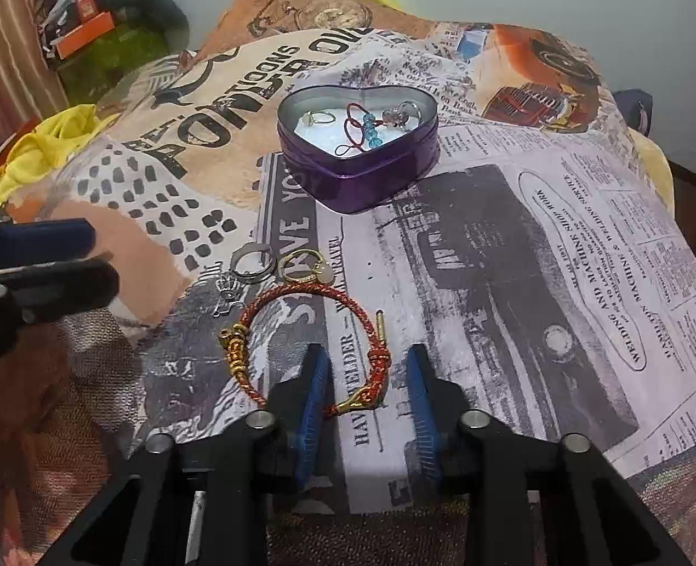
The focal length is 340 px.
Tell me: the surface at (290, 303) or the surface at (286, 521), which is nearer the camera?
It's the surface at (286, 521).
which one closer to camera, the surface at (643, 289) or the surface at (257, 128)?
The nearer one is the surface at (643, 289).
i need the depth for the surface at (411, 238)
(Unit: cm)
I'd say 15.6 centimetres.
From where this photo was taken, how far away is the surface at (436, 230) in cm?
It's about 15.8 centimetres away.
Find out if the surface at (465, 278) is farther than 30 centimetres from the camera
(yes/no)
No.
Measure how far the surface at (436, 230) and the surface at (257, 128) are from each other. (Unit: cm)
Roughly 15.5 centimetres in a straight line.
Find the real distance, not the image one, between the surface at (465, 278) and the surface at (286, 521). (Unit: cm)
Around 11.5 centimetres.
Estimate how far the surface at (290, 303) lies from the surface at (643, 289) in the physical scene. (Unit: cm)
18.0 centimetres or so.
